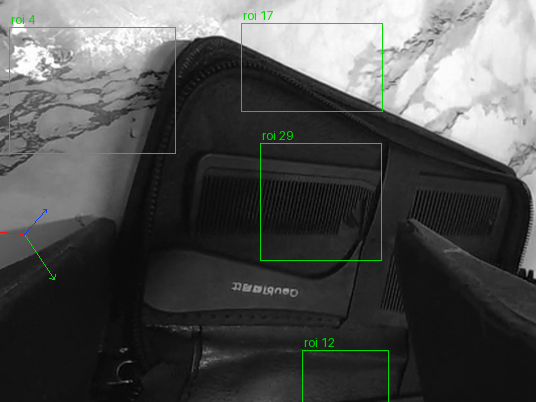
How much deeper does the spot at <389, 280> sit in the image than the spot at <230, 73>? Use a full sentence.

From the viewpoint, the spot at <389, 280> is farther than the spot at <230, 73> by approximately 2.5 inches.

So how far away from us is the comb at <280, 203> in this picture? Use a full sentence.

The comb at <280, 203> lies at roughly 7.0 inches from the camera.

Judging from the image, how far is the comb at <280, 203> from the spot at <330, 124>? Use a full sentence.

The comb at <280, 203> and the spot at <330, 124> sit about 1.3 inches from each other.

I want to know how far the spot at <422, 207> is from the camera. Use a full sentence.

Seen from the camera, the spot at <422, 207> lies at a depth of 8.8 inches.

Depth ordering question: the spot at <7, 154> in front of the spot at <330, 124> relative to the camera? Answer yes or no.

Yes

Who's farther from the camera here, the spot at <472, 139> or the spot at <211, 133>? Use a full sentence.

Of the spot at <472, 139> and the spot at <211, 133>, the one sitting further away is the spot at <472, 139>.

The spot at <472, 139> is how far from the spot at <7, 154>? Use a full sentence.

A straight line from the spot at <7, 154> to the spot at <472, 139> would be 8.4 inches long.

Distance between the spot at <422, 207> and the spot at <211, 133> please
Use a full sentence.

distance from the spot at <422, 207> to the spot at <211, 133> is roughly 4.3 inches

